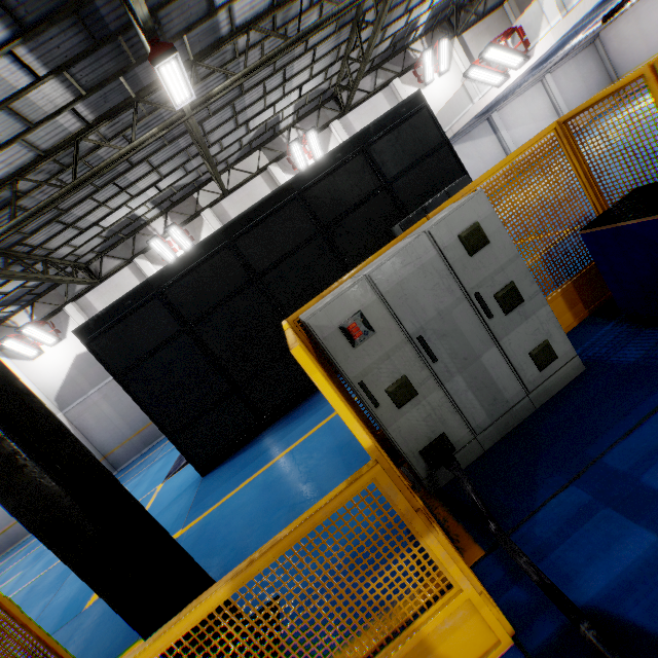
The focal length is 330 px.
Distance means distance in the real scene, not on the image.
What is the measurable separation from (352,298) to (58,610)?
29.8 feet

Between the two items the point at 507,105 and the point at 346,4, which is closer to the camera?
the point at 346,4

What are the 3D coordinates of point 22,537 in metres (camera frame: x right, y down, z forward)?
(-15.55, 10.55, 16.67)

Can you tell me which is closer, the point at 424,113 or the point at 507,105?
the point at 424,113

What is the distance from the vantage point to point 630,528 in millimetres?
2115

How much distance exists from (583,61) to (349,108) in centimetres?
1472

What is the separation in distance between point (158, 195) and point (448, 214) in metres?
15.5

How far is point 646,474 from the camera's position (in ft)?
7.61

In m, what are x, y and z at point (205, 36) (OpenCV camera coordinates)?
(-3.33, -7.86, 8.84)

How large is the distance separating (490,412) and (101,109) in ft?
38.0

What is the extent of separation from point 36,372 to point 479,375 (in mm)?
20406

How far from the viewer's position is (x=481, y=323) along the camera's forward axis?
323 cm

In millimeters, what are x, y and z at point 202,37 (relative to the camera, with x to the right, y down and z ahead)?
(-3398, -7800, 8805)

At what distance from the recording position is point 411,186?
835cm

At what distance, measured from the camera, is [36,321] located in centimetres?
1530

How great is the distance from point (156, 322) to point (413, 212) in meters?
6.64

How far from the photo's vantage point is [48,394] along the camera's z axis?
640 inches

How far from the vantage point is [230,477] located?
7.00 meters

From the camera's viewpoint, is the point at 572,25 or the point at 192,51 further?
the point at 572,25

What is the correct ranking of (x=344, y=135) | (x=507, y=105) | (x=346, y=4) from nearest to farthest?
(x=346, y=4)
(x=344, y=135)
(x=507, y=105)

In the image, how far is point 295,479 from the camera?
5.26 m

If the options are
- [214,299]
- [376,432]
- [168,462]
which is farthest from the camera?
[168,462]

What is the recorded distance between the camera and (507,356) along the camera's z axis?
3283 millimetres
